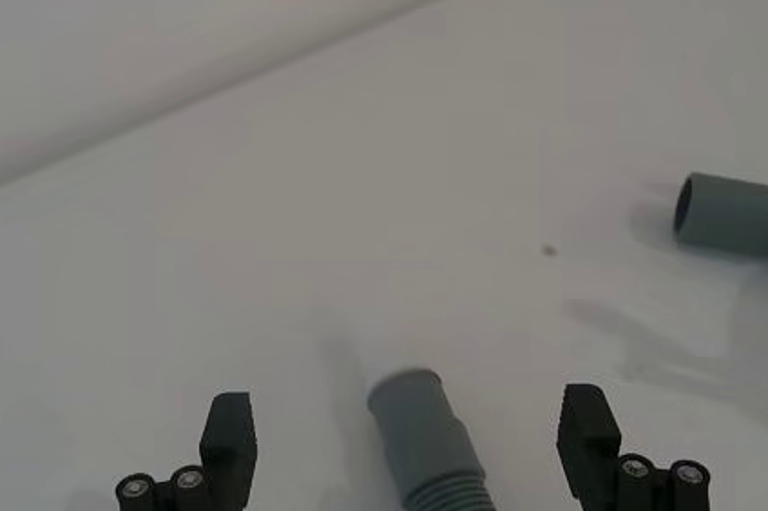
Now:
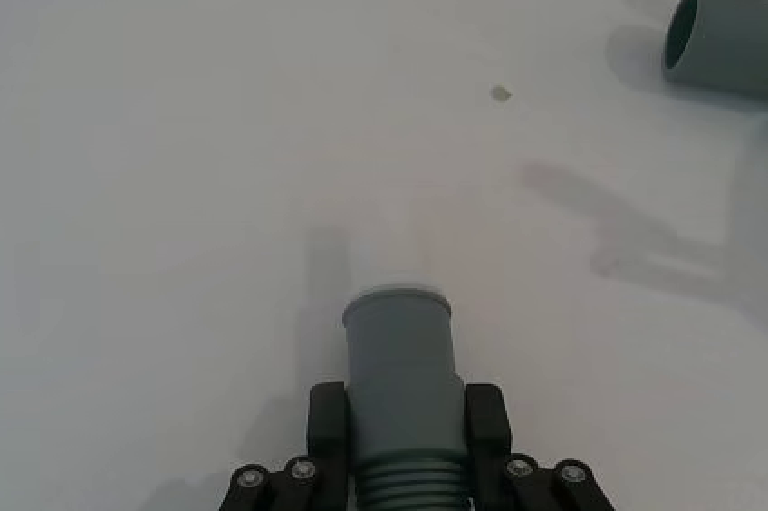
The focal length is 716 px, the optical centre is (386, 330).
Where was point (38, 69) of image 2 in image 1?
[220, 235]
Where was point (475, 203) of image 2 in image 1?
[531, 328]
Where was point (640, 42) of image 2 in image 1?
[657, 215]
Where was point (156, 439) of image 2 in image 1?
[301, 484]
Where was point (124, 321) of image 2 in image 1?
[278, 403]
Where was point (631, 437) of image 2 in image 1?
hidden
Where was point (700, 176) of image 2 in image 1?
[704, 310]
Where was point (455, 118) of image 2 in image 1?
[516, 269]
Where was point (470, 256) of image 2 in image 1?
[527, 365]
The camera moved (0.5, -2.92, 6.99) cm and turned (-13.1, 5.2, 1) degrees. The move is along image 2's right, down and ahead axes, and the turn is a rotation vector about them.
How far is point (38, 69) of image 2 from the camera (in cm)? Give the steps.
Same point in image 1: (220, 235)
Lens distortion: small
Without the rotation = (220, 235) rotated by (13.1, -5.2, -1) degrees = (134, 59)
Disparity in x = 134 - 38 = 96 px
Pixels from centre = 134 - 386 = -252 px
Depth = (focal length * move right - pixels from centre * move ahead) / disparity = (716 * 0.5 - (-252) * 6.99) / 96 = (358 - (-1761.48)) / 96 = 2119.48 / 96 = 22.1 cm
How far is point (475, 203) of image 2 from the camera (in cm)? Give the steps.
Same point in image 1: (531, 328)
Lens distortion: small
Without the rotation = (531, 328) rotated by (13.1, -5.2, -1) degrees = (466, 160)
Disparity in y = 160 - 203 = -43 px
Pixels from centre = 160 - 330 = -170 px
Depth = (focal length * move down - pixels from centre * move ahead) / disparity = (716 * (-2.92) - (-170) * 6.99) / (-43) = (-2090.72 - (-1188.3)) / (-43) = -902.42 / (-43) = 21.0 cm
